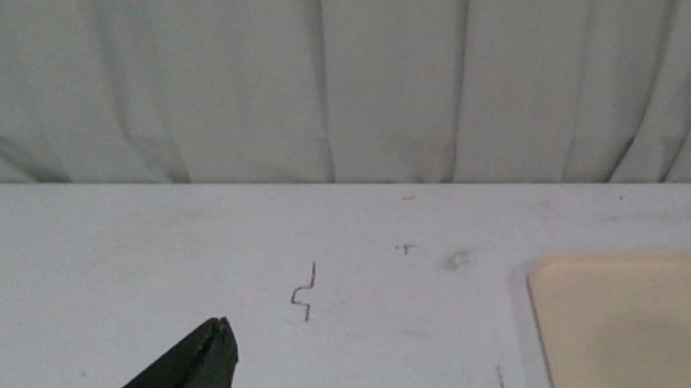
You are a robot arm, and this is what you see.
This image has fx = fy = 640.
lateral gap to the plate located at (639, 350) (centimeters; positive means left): -14.4
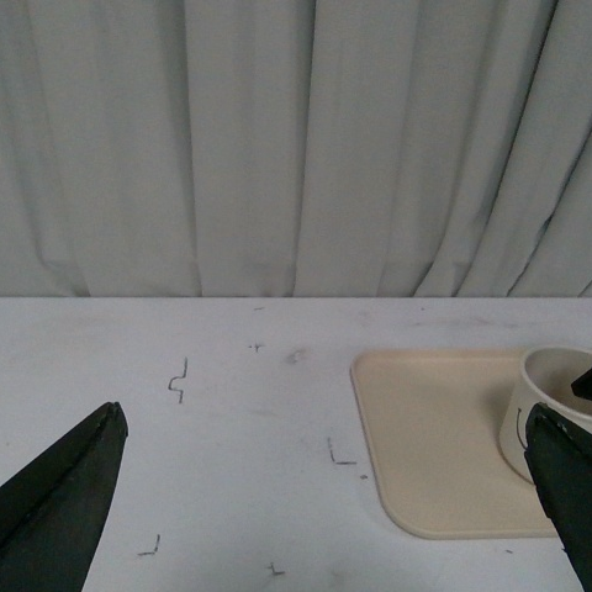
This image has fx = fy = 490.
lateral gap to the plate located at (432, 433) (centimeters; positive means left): -13.6
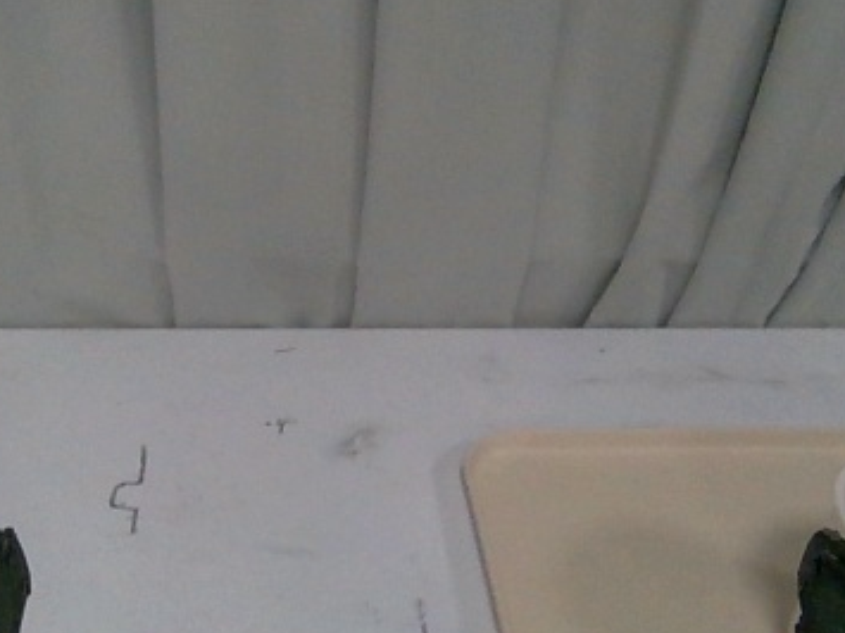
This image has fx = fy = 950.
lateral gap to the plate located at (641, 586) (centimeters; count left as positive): -14.8
